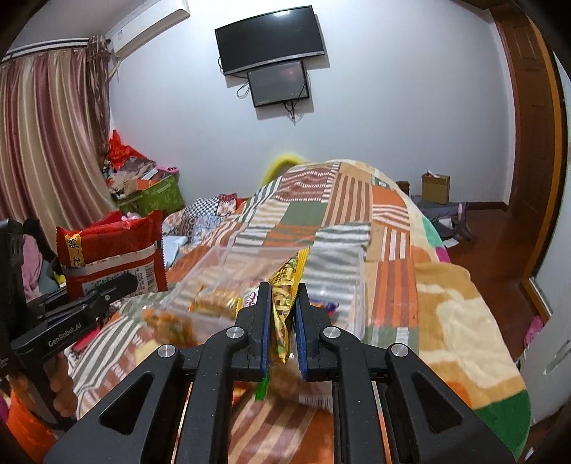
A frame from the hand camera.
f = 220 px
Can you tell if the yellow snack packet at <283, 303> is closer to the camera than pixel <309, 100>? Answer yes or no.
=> yes
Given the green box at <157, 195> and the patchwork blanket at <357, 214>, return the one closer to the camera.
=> It looks like the patchwork blanket is nearer.
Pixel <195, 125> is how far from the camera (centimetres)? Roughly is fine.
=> Roughly 153 cm.
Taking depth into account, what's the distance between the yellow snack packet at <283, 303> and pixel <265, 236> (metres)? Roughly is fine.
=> Approximately 0.43 m.
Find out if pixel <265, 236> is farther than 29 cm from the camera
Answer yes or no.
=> yes
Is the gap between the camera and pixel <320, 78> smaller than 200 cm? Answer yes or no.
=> yes
